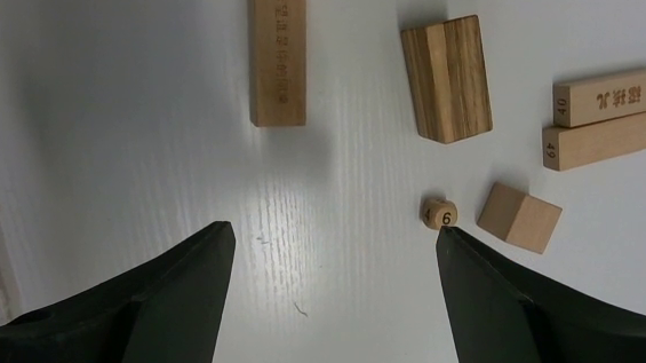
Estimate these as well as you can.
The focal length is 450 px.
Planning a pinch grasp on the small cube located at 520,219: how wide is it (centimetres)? About 4.0 cm across.
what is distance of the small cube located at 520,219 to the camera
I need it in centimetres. That's 25.3 cm.
